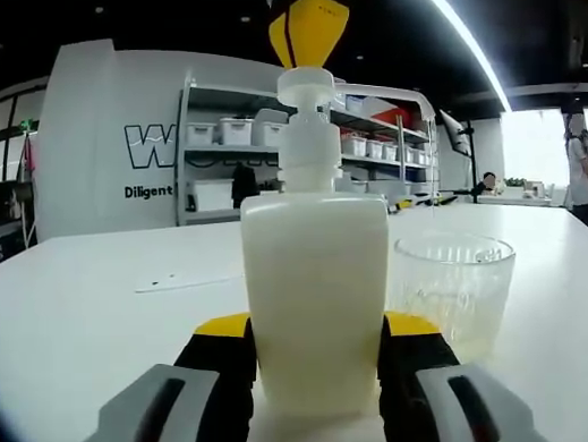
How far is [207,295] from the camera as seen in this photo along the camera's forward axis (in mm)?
260

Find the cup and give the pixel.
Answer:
[452,291]

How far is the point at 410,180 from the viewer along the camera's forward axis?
390.0 cm

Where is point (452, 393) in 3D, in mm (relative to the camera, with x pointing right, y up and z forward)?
(42, -49, 41)

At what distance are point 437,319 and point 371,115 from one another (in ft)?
13.506

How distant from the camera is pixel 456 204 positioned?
131.4 cm

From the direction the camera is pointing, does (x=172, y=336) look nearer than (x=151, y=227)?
Yes

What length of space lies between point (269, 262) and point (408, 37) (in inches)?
128.93

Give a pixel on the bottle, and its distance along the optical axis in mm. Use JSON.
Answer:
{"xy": [314, 295], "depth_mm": 82}

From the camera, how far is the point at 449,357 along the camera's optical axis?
0.058 meters

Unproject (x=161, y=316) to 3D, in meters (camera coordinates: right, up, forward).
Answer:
(-0.134, -0.096, 0.199)

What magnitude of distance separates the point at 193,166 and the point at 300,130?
8.149 ft

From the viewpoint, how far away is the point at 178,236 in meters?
0.656

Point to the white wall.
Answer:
[105, 153]

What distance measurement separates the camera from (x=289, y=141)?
94 millimetres

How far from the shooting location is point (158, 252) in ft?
1.493

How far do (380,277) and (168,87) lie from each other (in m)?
2.774

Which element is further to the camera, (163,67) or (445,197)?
(163,67)

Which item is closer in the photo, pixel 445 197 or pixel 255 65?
pixel 445 197

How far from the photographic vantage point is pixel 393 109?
12.472 ft
